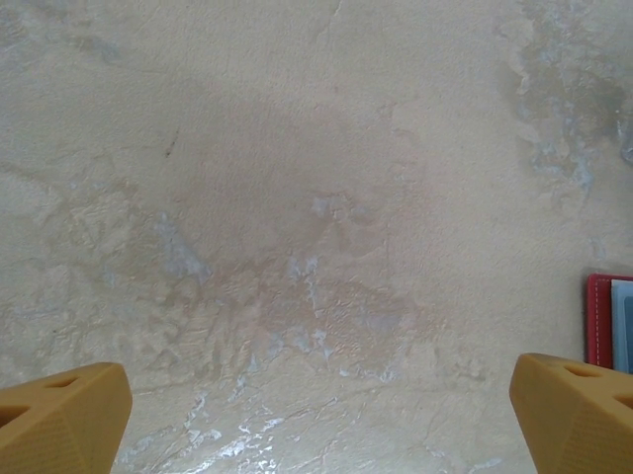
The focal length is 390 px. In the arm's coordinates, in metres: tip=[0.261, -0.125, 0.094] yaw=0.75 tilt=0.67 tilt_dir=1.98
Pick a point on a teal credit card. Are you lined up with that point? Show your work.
Teal credit card: at (620, 288)
Spot straight below the gripper: (268, 341)
Error right in the picture ≈ 0.186 m
Error up in the picture ≈ 0.024 m
Picture right, in the arm's axes = (cos(yaw), sin(yaw)) = (cos(0.75), sin(0.75)) = (0.732, 0.682)
Picture up, in the arm's axes = (-sin(yaw), cos(yaw)) = (-0.682, 0.732)
Move = error right · picture right + error up · picture up = 0.186 · (0.732, 0.682) + 0.024 · (-0.682, 0.732) = (0.120, 0.144) m
Target = tip + move = (0.261, -0.125) + (0.120, 0.144) = (0.381, 0.019) m
Distance to move = √(0.120² + 0.144²) = 0.187 m
Lined up (within 0.02 m)? 0.187 ≥ 0.02, so no
